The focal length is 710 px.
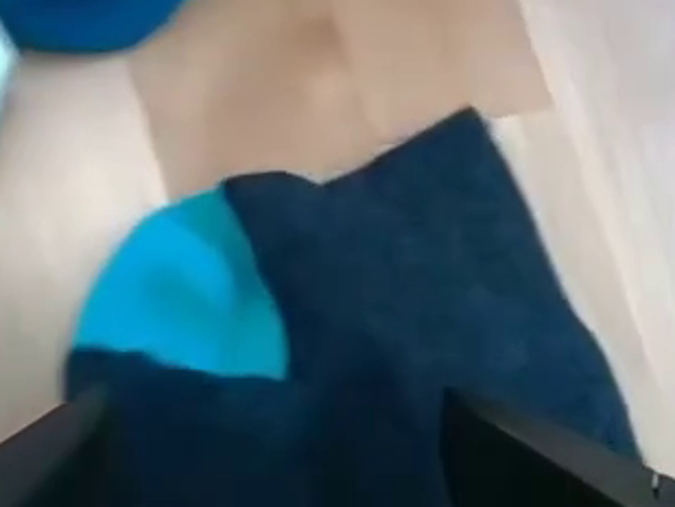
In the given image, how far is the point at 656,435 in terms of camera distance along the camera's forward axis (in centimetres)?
17.9

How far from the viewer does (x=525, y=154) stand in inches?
7.45

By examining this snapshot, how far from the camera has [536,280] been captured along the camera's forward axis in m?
0.168

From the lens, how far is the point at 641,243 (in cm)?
19.4

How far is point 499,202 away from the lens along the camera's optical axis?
173mm

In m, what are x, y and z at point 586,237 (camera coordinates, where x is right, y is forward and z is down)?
(0.060, 0.189, -0.003)

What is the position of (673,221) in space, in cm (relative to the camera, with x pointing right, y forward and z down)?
(8.6, 20.0, -0.7)

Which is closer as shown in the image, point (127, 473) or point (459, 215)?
point (127, 473)

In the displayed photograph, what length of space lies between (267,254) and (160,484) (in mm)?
50

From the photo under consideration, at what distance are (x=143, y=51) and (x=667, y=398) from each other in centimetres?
14.9

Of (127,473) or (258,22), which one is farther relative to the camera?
(258,22)

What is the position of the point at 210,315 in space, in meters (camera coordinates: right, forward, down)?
(-0.025, 0.137, 0.012)

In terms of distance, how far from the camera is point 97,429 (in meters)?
0.086

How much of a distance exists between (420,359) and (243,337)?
36 mm

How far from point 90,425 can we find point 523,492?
53mm

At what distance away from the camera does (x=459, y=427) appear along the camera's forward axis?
0.101 meters

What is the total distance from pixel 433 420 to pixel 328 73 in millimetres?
86

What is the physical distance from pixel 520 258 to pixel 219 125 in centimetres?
7.4

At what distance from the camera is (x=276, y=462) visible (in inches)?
5.17

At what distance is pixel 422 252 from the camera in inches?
6.26
